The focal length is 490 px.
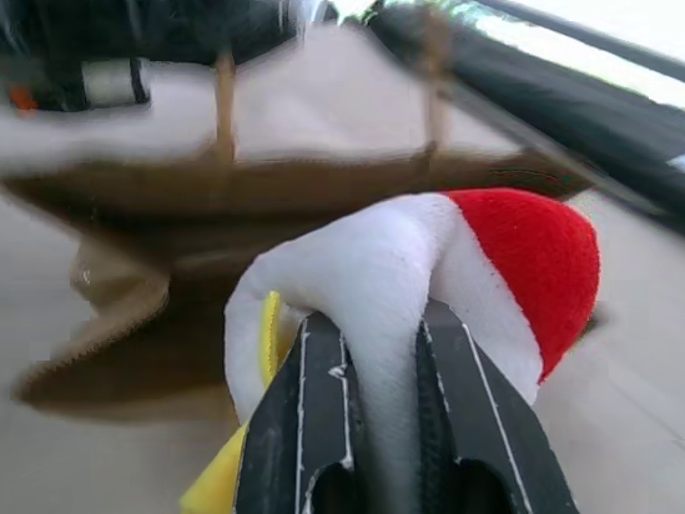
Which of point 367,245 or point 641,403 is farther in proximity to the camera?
point 641,403

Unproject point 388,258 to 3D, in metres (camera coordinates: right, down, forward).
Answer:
(0.008, 0.000, 0.083)

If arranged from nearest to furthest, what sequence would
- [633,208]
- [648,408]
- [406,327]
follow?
[406,327], [648,408], [633,208]

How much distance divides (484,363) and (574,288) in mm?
51

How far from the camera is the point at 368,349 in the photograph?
73 millimetres

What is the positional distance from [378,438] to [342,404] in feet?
0.037

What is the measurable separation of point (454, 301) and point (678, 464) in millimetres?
216

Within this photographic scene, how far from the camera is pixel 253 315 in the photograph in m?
0.107

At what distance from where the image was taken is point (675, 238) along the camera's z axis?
390mm

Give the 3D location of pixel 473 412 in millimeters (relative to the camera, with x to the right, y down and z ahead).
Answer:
(16, 19, 61)

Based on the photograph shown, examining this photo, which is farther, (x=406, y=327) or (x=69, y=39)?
(x=69, y=39)

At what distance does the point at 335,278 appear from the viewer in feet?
0.275

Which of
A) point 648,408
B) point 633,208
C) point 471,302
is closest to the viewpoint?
point 471,302

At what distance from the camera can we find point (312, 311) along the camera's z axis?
0.289 ft

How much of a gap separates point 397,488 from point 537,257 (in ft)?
0.201

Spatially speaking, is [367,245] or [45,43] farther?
[45,43]

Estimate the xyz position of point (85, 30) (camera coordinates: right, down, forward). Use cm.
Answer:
(-7.4, -6.6, 13.8)

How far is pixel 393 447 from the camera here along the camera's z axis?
0.068m

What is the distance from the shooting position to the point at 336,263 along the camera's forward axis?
3.39 inches

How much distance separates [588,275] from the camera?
0.119 metres

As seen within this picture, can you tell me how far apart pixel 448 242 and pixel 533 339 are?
2.8 cm

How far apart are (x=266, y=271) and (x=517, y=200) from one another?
0.189 ft

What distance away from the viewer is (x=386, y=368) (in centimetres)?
7.1
